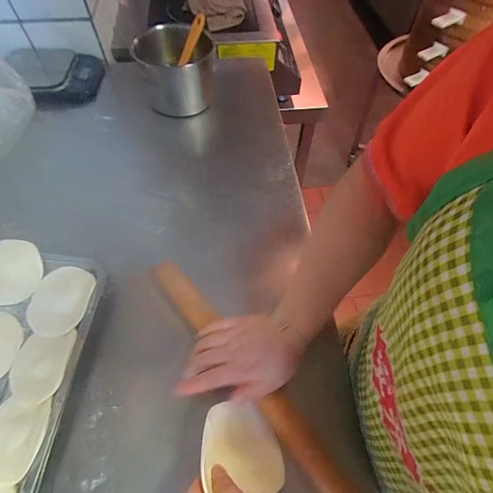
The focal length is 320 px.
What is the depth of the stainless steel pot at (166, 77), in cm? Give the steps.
Opposite edges: (172, 23), (172, 117)
Physical size ≈ 19.3 cm
Apparent size = 117 − 23 = 94 px
Depth = focal length × physical size / apparent size = 320 × 19.3 / 94 = 65.7 cm
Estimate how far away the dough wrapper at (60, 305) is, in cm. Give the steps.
Opposite edges: (75, 266), (45, 336)
Physical size ≈ 10.3 cm
Apparent size = √((75 − 45)² + (336 − 266)²) = 76 px
Depth = focal length × physical size / apparent size = 320 × 10.3 / 76 = 43.4 cm
